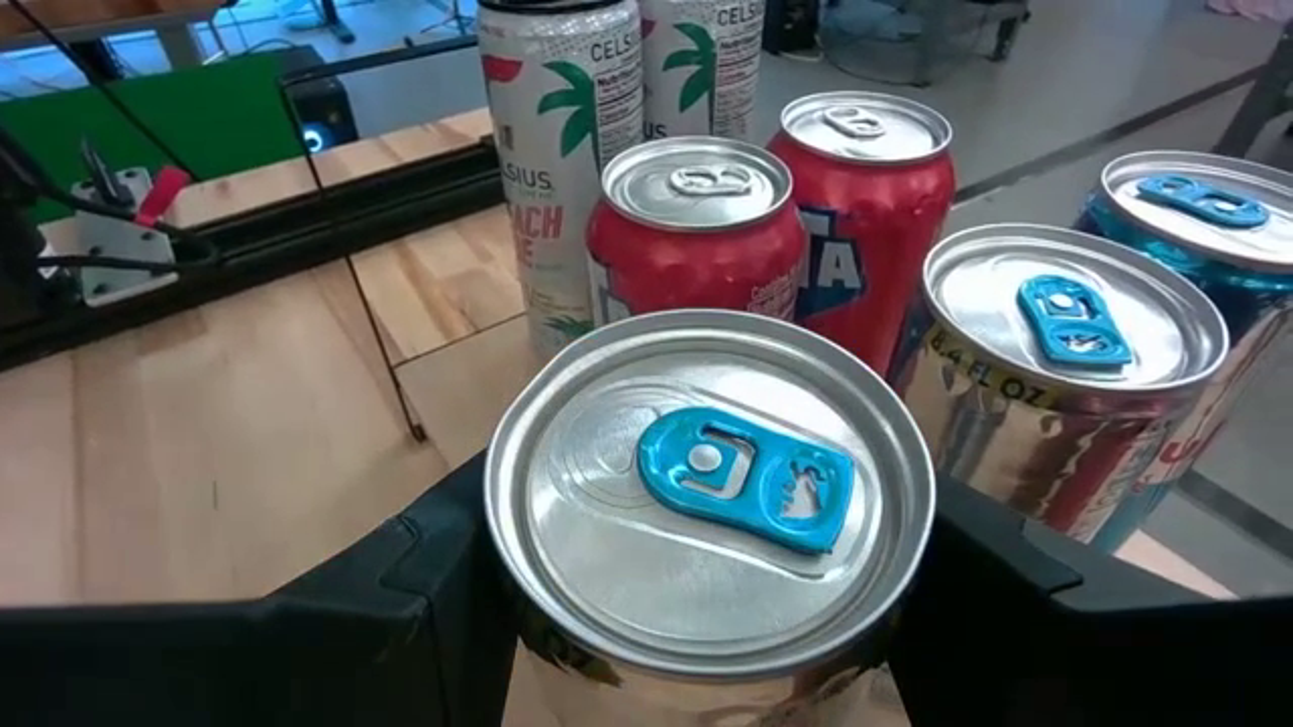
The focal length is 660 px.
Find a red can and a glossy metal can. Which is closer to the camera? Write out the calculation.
Red can: at (698, 239), depth ~ 17.1 cm
Glossy metal can: at (712, 473), depth ~ 7.5 cm
Depths: 7.5 < 17.1
Answer: glossy metal can
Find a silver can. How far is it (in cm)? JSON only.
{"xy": [558, 47], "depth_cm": 20.8}
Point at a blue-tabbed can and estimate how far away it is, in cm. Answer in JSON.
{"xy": [1197, 209], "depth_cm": 14.6}
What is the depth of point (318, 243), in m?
0.455
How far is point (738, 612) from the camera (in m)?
0.066
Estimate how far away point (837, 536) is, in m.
0.071
